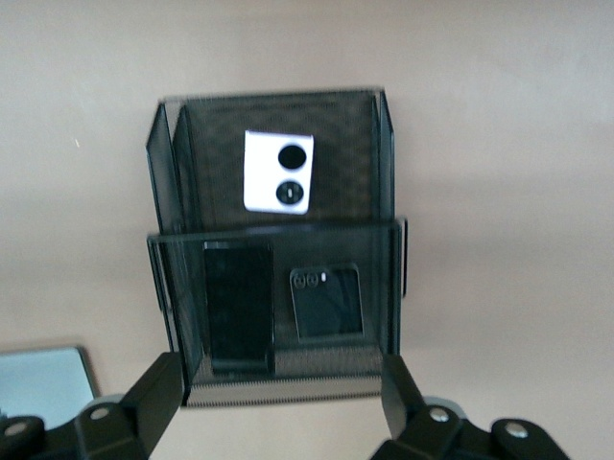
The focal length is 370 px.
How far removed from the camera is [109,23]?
44.3 cm

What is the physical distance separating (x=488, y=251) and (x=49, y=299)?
2.107 feet

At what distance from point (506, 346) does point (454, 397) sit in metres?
0.118

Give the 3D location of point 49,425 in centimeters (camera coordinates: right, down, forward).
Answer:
(-41.9, 31.2, 59.3)

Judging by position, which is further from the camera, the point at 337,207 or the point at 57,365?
the point at 57,365

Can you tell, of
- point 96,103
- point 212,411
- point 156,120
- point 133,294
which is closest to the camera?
point 156,120

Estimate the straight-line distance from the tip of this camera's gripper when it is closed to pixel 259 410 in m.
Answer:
0.498

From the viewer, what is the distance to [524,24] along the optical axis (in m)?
0.452

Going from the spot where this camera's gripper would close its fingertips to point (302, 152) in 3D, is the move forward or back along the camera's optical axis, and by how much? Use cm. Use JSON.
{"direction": "forward", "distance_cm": 24.5}

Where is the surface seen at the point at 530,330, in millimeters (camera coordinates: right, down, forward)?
(340, 152, 567)

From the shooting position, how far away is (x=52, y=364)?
56.1cm

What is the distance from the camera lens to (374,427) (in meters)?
0.612

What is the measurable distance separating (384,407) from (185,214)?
0.373 meters

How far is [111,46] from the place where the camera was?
1.473 ft

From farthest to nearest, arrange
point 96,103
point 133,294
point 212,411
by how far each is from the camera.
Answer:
point 212,411 → point 133,294 → point 96,103

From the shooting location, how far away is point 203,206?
50.6 cm

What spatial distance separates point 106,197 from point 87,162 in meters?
0.051

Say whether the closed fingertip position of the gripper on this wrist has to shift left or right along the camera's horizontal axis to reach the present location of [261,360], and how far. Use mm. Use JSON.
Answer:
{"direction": "left", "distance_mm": 43}

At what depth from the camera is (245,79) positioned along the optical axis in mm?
462

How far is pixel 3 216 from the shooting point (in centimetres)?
50.3

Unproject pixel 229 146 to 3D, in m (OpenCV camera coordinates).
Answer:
(-0.104, -0.112, 0.484)

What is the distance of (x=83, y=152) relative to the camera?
18.99 inches

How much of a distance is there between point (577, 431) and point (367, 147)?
600mm

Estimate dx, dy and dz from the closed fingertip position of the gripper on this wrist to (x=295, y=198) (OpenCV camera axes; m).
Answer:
(-0.004, -0.097, 0.258)

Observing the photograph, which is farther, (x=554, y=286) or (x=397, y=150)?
(x=554, y=286)

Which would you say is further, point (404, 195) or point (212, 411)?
point (212, 411)

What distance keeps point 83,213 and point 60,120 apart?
123 millimetres
